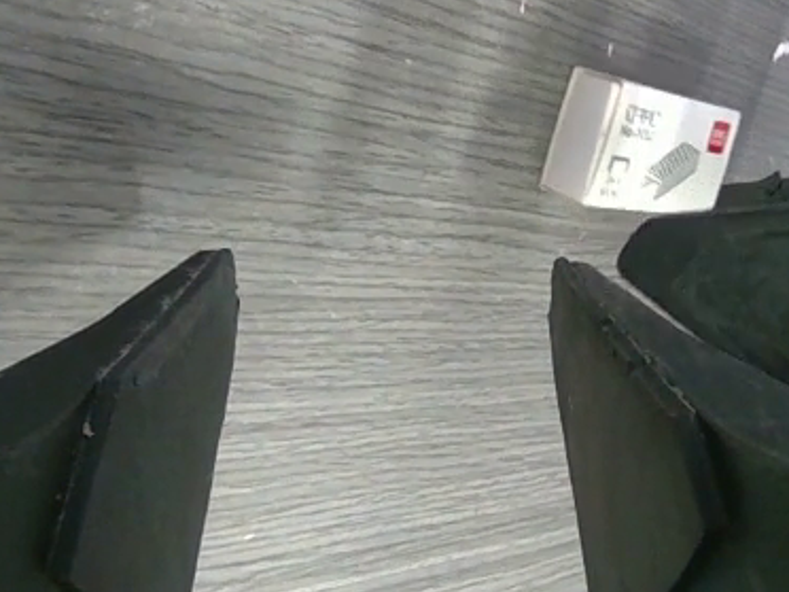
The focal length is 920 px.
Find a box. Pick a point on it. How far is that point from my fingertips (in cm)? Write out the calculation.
Where the fingertips would meet: pixel (385, 283), depth ≈ 14.9 cm
Box: pixel (639, 147), depth ≈ 21.9 cm
Forward = object depth − fingertip depth = 21.9 − 14.9 = 7.0 cm
Right of the fingertips ≈ 5.9 cm
Down from the fingertips ≈ -2.4 cm
Straight-line distance = √(forward² + right² + down²) = √(7.0² + 5.9² + (-2.4)²) = 9.5 cm
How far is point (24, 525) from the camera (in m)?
0.069
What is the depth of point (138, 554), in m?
0.098
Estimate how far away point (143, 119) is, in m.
0.155
